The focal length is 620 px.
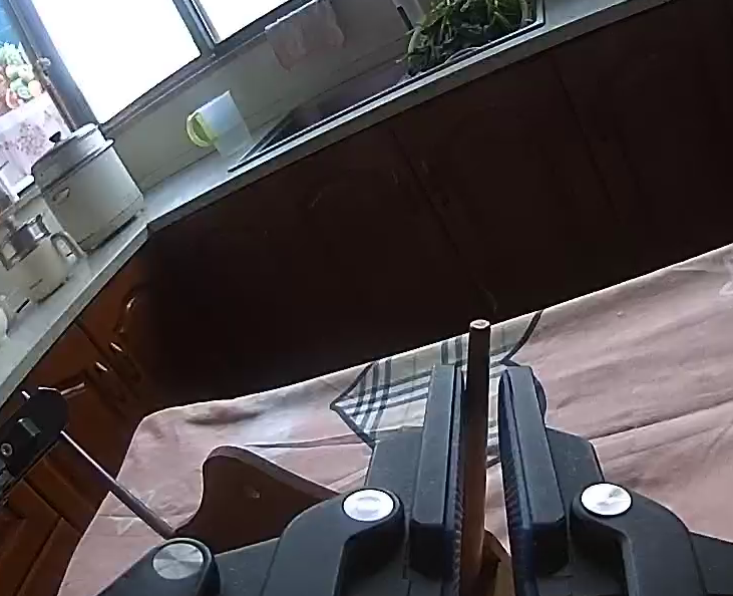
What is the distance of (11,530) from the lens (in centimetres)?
97.6

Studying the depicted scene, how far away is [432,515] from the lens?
80mm

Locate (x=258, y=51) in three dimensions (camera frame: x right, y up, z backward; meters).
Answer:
(-0.347, 0.732, -1.755)

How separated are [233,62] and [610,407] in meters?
1.752

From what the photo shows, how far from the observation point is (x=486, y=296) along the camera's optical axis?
4.566 ft

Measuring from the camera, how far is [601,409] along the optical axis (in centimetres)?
35.3

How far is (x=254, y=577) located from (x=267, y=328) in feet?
5.074

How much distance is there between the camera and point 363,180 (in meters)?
1.291

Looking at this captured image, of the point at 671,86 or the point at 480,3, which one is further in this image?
the point at 480,3

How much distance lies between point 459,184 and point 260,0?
3.672ft

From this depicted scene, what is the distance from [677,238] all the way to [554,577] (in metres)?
1.290

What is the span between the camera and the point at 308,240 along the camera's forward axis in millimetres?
1412

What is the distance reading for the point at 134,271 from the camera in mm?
1455

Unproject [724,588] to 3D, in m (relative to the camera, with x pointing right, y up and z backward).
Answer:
(0.041, -0.037, -0.060)

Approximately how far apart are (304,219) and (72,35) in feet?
4.972

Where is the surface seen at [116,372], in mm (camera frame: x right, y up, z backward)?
(-572, -180, -1326)

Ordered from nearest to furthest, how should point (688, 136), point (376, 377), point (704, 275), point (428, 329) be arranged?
point (704, 275) < point (376, 377) < point (688, 136) < point (428, 329)

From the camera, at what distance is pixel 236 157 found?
1595 millimetres

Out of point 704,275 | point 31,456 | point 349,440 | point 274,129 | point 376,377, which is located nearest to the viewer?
point 31,456

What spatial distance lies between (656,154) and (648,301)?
82.8cm

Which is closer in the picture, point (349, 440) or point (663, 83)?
point (349, 440)

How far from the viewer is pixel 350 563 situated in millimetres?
72

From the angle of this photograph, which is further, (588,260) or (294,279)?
(294,279)
